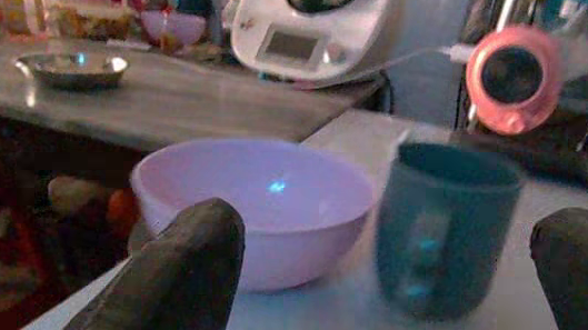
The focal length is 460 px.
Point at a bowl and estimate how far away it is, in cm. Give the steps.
Pixel: (185, 27)
Endpoints: (143, 26), (203, 29)
Size in pixels = sqrt((203 - 143)^2 + (29 - 26)^2) = 60 px
Physical size ≈ 12.1 cm
Depth = focal length * physical size / size in pixels = 460 * 12.1 / 60 = 92.8 cm
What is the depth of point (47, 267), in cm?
105.2
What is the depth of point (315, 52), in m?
0.80
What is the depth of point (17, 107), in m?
0.51
